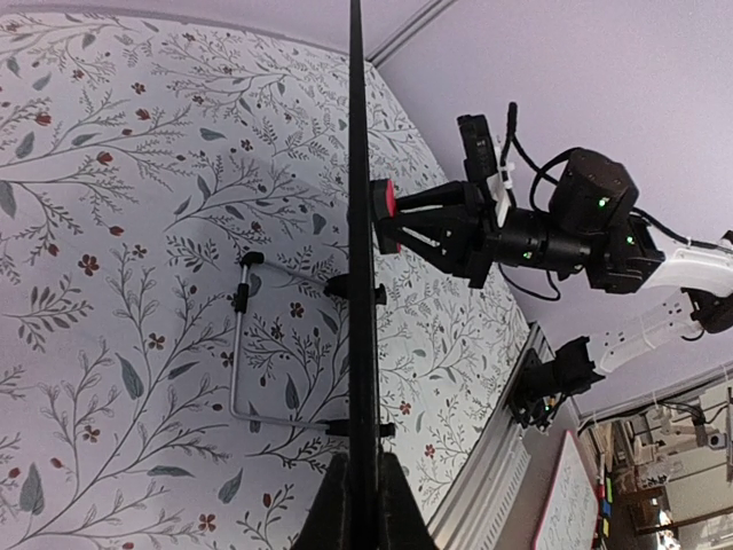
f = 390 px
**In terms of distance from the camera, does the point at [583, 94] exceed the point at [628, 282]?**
Yes

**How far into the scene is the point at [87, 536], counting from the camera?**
The depth is 6.5 in.

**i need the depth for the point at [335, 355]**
Roughly 15.1 in from the viewpoint.

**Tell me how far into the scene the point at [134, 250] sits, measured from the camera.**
Depth: 11.0 in.

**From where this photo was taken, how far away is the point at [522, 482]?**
That's 20.7 in.

